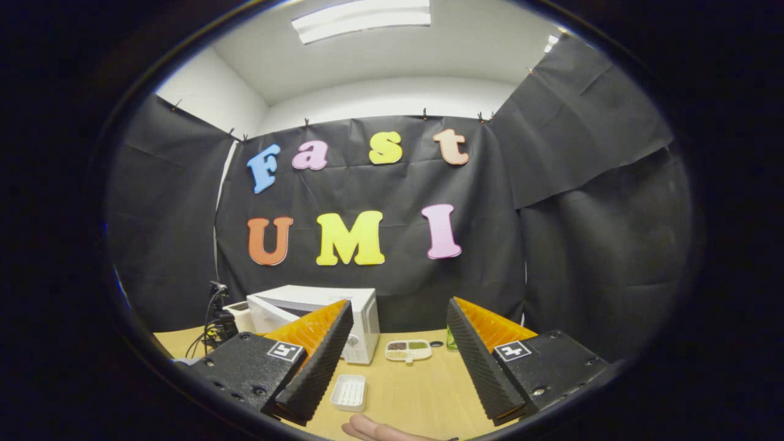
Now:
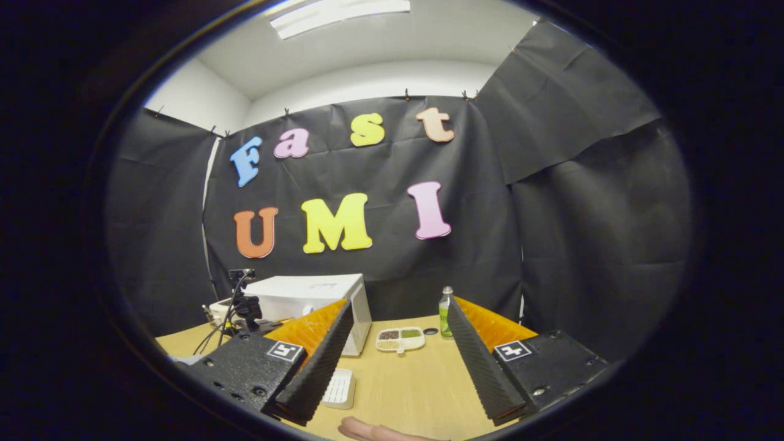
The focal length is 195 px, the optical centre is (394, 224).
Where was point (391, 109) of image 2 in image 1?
[409, 129]
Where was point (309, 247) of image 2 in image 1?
[322, 259]
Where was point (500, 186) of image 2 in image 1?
[510, 210]
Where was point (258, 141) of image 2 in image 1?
[277, 149]
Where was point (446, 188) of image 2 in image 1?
[459, 211]
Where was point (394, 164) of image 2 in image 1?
[410, 184]
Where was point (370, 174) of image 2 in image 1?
[386, 193]
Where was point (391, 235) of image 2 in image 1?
[403, 253]
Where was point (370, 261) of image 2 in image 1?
[382, 276]
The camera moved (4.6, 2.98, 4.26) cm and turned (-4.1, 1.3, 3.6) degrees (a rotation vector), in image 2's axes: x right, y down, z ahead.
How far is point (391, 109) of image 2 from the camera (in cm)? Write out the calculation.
Match in image 1: (409, 129)
Lens distortion: too large to triangulate
Estimated depth ~ 99.1 cm
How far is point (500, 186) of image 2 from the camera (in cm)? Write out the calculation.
Match in image 1: (510, 210)
Lens distortion: too large to triangulate
Estimated depth ~ 83.5 cm
